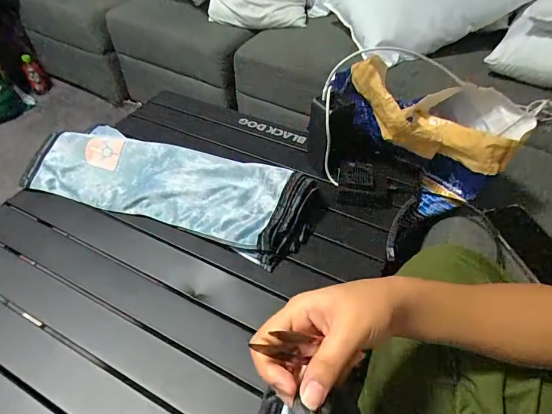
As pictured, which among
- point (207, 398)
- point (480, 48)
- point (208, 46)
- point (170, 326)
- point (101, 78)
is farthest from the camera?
point (101, 78)

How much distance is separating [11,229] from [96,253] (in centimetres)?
15.2

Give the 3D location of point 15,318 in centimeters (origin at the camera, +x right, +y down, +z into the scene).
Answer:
(-33.5, 14.3, 46.2)

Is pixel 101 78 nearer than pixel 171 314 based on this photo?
No

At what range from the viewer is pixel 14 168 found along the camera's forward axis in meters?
1.461

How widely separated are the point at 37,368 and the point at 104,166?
1.078 feet

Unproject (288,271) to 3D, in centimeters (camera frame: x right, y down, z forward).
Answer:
(1.8, 9.1, 50.4)

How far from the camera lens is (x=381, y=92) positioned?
1.808 ft

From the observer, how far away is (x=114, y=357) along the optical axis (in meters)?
0.432

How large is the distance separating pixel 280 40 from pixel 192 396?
100.8 cm

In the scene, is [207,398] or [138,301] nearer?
[207,398]

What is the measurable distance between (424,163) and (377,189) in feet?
0.396

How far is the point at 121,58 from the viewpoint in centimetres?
133.0

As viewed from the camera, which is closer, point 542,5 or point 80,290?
point 80,290

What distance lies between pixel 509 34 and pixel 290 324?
3.282ft

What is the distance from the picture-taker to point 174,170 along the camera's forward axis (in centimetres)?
59.9

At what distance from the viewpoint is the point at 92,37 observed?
1.305 m

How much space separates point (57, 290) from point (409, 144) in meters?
0.561

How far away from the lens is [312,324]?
0.816 feet

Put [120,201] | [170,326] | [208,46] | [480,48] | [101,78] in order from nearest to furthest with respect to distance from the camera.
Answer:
1. [170,326]
2. [120,201]
3. [480,48]
4. [208,46]
5. [101,78]

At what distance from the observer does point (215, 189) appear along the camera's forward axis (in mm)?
571

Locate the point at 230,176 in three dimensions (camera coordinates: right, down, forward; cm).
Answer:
(-7.3, -5.0, 58.5)

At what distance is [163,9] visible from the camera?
1.251 metres
